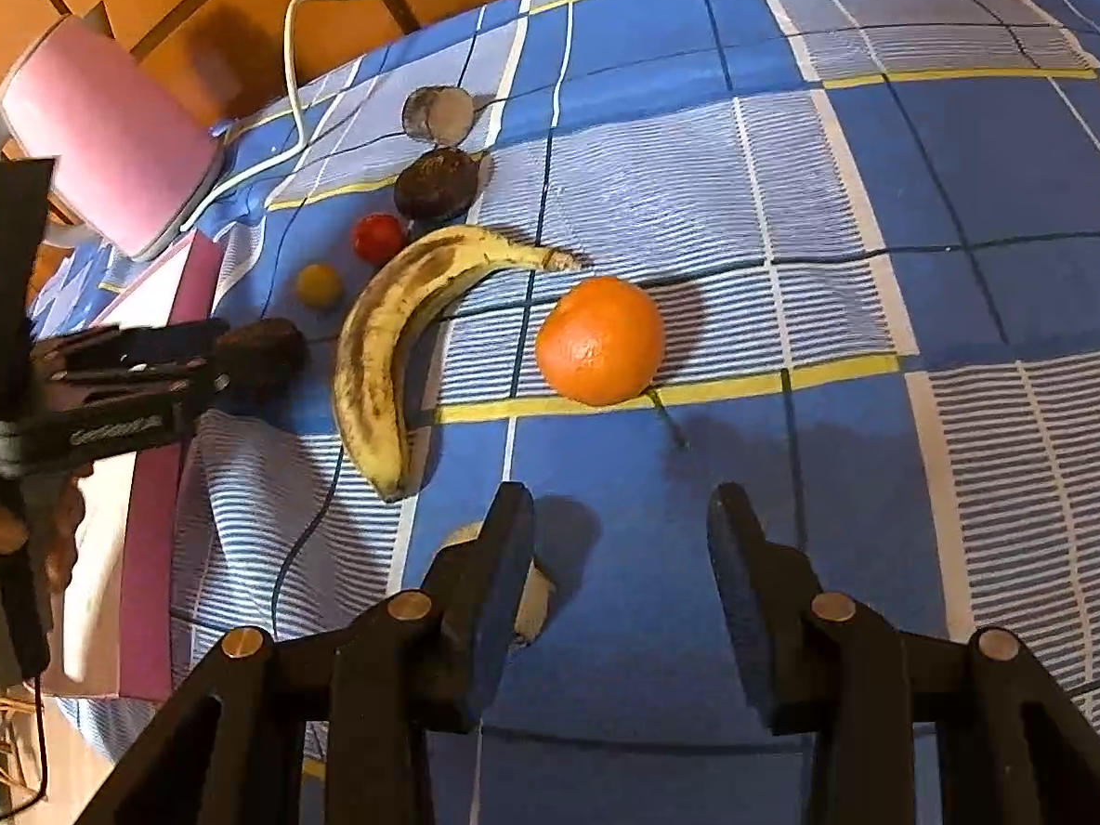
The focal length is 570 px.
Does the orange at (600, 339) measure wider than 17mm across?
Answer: yes
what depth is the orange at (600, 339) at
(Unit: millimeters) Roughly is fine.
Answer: roughly 167mm
